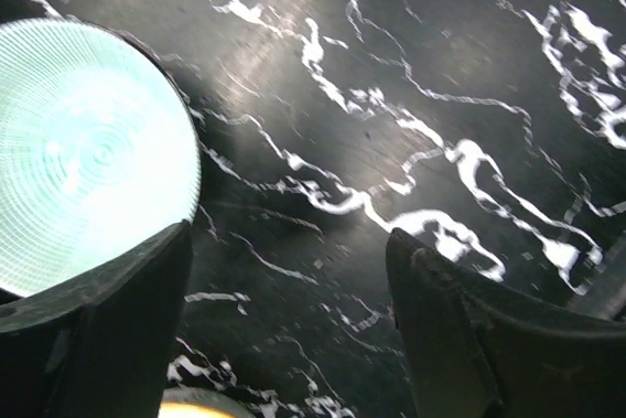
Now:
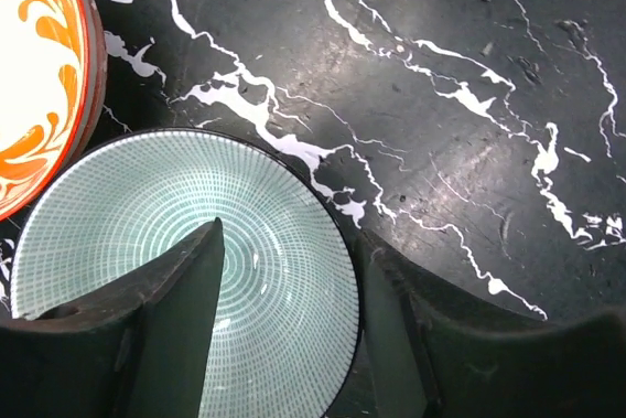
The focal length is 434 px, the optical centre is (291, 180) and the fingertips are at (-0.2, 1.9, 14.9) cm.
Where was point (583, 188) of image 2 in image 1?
[345, 68]
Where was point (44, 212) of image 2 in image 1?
out of view
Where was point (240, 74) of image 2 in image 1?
[50, 15]
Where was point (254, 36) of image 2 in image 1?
out of view
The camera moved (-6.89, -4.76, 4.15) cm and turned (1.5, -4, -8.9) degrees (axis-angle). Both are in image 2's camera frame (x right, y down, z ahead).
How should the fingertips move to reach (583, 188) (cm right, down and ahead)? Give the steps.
In image 1: (345, 68)
Lens distortion: small
With the camera's turn undone = (345, 68) rotated by (-1.5, 4, 8.9) degrees = (392, 91)
Shift in x = 392 − 583 = -191 px
Pixels from centre = 392 − 291 = 101 px
Depth = (focal length × move right − pixels from centre × move ahead) ÷ shift = (434 × (-6.89) − 101 × 4.15) ÷ (-191) = (-2990.26 − 419.15) ÷ (-191) = -3409.41 ÷ (-191) = 17.9 cm
Right of the camera ≈ 12.2 cm
Down from the camera ≈ 0.3 cm
Offset = (right, down, depth) − fingertips = (12.2, 0.3, 17.9) − (-0.2, 1.9, 14.9) = (12.4, -1.6, 3.0) cm
Between the fingers? no
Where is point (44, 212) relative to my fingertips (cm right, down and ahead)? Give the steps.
In image 1: out of view, so can't triangulate
Depth by eye ≈ 13.7 cm
Right of the camera = (x − centre x) × depth ÷ focal length = (44 − 291) × 13.7 ÷ 434 = -7.8 cm
Down from the camera = (y − centre y) × depth ÷ focal length = (212 − 180) × 13.7 ÷ 434 = 1.0 cm
Offset = (right, down, depth) − fingertips = (-7.8, 1.0, 13.7) − (-0.2, 1.9, 14.9) = (-7.6, -0.9, -1.2) cm
Between the fingers? no
